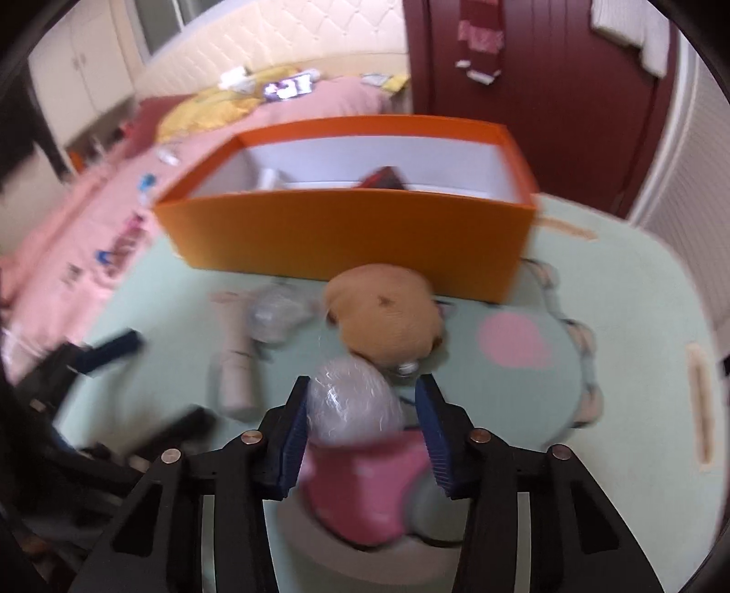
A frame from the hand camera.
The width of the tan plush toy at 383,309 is 4.3 centimeters.
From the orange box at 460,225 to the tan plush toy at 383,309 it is 5.0 centimeters.
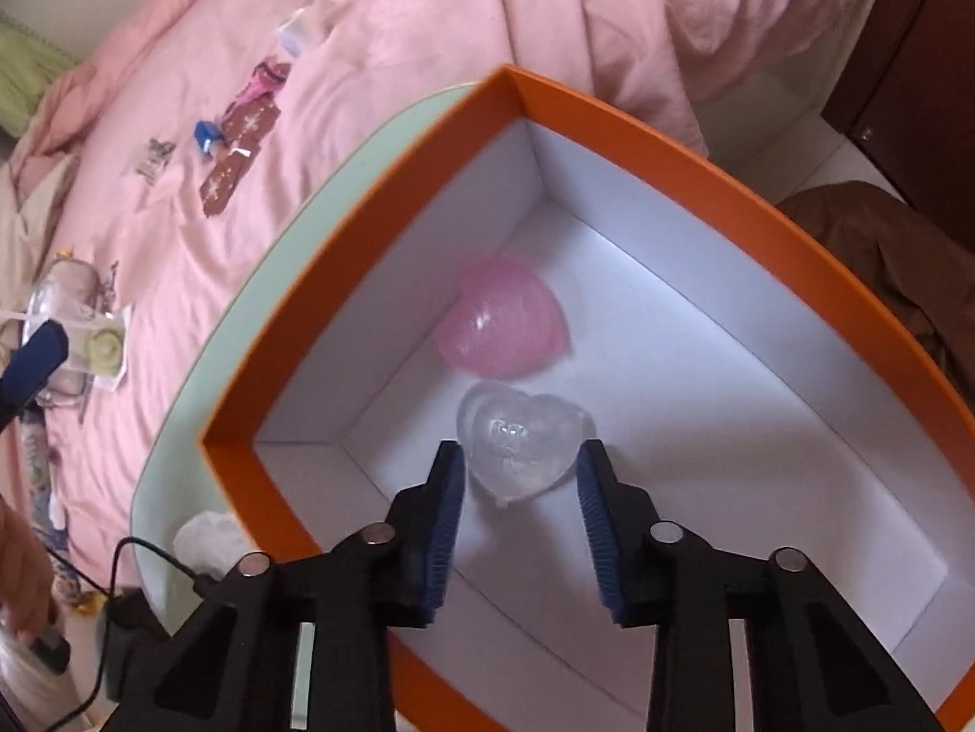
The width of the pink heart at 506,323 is 3.6 centimeters.
